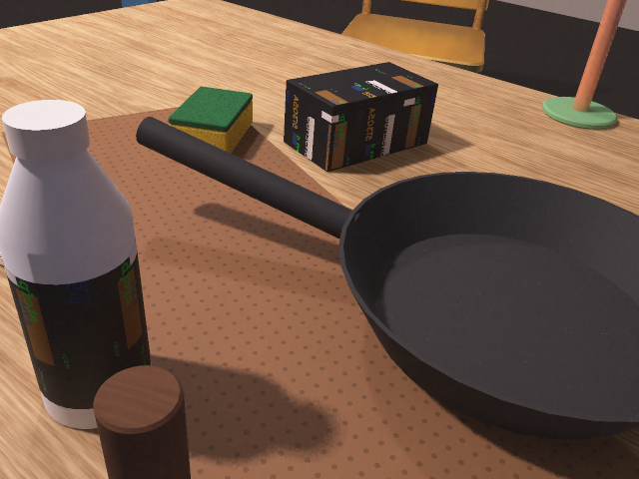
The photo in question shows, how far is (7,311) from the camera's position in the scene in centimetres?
36.1

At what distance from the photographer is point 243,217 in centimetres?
46.7

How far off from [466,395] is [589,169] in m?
0.387

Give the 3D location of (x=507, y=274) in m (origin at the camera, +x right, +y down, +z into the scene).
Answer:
(0.135, 0.025, 0.422)

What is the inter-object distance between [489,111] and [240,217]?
379mm

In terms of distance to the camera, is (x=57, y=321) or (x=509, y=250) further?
(x=509, y=250)

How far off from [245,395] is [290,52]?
2.031ft

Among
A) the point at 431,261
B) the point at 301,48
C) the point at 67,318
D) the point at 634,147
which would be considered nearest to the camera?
the point at 67,318

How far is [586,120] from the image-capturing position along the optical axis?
2.221 ft

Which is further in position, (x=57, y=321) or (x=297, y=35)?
(x=297, y=35)

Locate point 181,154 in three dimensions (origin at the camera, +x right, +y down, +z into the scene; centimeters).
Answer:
(-9.8, -6.1, 41.8)

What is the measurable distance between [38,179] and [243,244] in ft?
0.705

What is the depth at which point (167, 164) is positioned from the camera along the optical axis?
0.530m

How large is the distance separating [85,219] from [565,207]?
1.165 feet

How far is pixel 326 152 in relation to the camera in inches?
20.93

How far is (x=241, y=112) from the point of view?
22.21 inches

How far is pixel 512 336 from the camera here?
0.368m

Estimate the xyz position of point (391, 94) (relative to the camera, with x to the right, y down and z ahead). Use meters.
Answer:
(0.067, -0.134, 0.541)

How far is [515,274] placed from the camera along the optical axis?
42.3 cm

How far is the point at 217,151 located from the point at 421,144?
0.857 ft

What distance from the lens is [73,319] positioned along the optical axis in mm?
254

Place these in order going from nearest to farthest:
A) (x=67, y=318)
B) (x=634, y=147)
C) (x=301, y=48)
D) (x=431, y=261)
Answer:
(x=67, y=318), (x=431, y=261), (x=634, y=147), (x=301, y=48)

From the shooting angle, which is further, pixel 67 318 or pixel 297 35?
pixel 297 35
